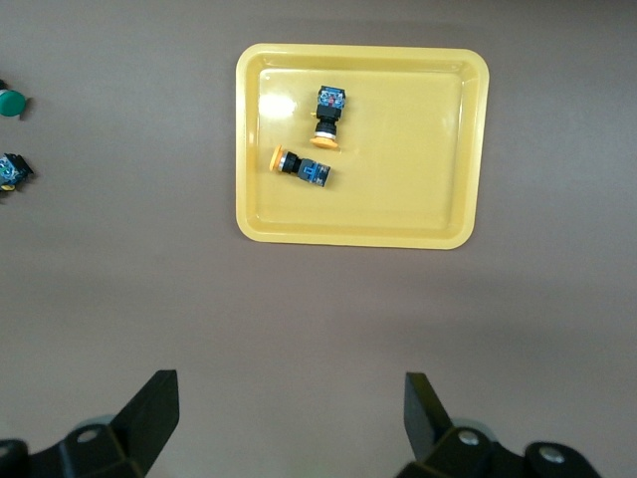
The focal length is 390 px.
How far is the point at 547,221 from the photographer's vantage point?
21.75 inches

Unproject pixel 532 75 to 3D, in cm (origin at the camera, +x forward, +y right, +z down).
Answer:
(52.1, 28.9, -22.6)

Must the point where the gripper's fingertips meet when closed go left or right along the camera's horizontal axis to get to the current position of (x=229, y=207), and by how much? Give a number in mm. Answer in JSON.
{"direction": "left", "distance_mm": 124}

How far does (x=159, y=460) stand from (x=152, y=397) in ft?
2.11

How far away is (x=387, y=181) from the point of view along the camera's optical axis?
0.55m

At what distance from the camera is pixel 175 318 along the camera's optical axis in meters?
0.60

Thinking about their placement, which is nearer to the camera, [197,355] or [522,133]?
[522,133]

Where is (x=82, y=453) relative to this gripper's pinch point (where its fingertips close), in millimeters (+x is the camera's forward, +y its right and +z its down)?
(-66, -50, -5)

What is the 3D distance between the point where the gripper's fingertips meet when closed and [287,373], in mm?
471

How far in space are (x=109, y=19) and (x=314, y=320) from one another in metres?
0.52

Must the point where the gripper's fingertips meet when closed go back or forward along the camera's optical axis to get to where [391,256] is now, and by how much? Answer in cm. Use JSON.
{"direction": "forward", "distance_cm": 40.6}

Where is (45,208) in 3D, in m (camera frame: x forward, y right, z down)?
(0.579, -0.419, -0.049)

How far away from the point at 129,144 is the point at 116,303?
24.5 cm

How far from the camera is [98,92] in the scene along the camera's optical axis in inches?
21.54

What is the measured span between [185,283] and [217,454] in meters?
0.30

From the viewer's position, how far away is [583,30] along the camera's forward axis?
20.03 inches

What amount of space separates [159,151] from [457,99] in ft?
1.41

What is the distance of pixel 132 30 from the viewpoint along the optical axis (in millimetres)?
531

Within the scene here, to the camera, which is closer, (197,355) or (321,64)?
(321,64)

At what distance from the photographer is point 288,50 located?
50.3 cm

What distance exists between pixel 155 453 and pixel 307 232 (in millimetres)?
430

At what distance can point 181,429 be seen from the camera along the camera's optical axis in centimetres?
63.2

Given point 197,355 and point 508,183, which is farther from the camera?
point 197,355

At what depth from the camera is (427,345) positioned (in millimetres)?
590

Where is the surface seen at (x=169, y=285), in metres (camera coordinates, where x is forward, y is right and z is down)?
(0.592, -0.233, 0.069)
